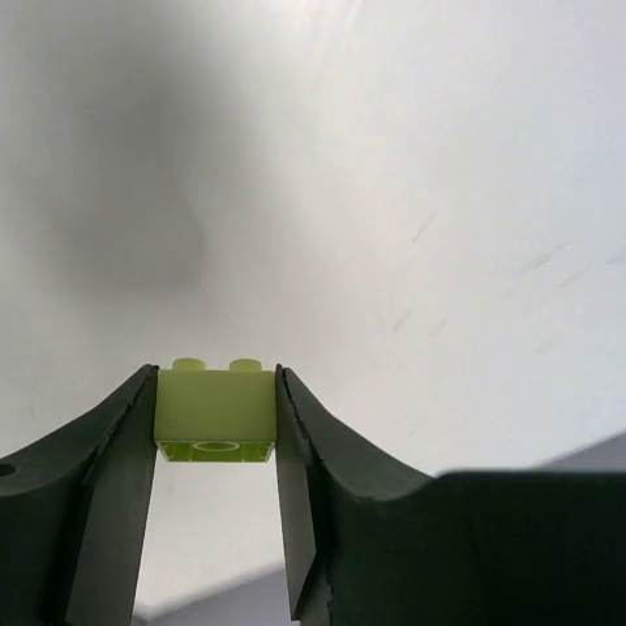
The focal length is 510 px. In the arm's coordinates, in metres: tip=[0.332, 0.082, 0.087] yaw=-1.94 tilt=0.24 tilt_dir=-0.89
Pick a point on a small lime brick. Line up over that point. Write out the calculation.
Small lime brick: pixel (215, 411)
Where the gripper would land: (218, 377)
Offset right in the image ≈ -0.002 m
Offset up in the image ≈ 0.003 m
Image right, in the arm's axes = (cos(yaw), sin(yaw)) = (cos(-1.94), sin(-1.94)) = (-0.361, -0.933)
Image up, in the arm's axes = (-sin(yaw), cos(yaw)) = (0.933, -0.361)
Move = offset right × image right + offset up × image up = -0.002 × (-0.361, -0.933) + 0.003 × (0.933, -0.361) = (0.004, 0.001) m
Goal = tip + move = (0.332, 0.082) + (0.004, 0.001) = (0.336, 0.083) m
Length of the move = √(0.004² + 0.001²) = 0.004 m
Lined up to begin with (within 0.02 m)? 0.004 < 0.02, so yes
